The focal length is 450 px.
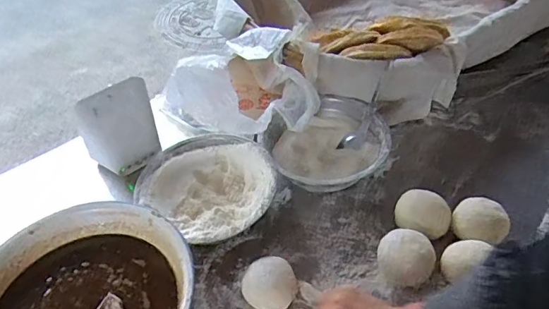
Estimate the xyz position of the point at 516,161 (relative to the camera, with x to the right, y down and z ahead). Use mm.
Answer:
(367, 10, 674)

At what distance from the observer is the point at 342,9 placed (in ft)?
3.21

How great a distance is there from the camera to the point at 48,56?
2316mm

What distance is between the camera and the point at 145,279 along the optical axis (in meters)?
0.52

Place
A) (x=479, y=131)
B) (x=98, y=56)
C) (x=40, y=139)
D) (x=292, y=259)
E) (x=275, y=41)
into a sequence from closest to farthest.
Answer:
(x=292, y=259) → (x=275, y=41) → (x=479, y=131) → (x=40, y=139) → (x=98, y=56)

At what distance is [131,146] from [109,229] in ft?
0.49

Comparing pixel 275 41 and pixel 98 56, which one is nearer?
pixel 275 41

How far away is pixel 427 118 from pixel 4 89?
219.4cm

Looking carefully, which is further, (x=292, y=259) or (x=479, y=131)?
(x=479, y=131)

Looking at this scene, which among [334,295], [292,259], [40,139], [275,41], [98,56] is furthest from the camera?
[98,56]

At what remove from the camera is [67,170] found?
72.9cm

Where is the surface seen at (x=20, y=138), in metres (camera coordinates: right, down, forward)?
(-1.186, -0.074, 2.075)

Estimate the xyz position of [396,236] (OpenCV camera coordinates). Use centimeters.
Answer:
(15.0, 10.1, 54.9)

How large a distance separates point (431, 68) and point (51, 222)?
0.57 m

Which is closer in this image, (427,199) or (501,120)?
(427,199)

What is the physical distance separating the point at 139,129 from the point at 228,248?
0.23 metres

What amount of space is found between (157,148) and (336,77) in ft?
0.99

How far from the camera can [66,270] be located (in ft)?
1.75

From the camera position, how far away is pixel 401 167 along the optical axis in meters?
0.68

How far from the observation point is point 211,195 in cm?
63.0

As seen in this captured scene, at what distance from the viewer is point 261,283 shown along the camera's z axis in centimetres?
51.3

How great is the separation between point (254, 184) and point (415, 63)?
11.99 inches

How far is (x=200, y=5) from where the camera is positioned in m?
2.61
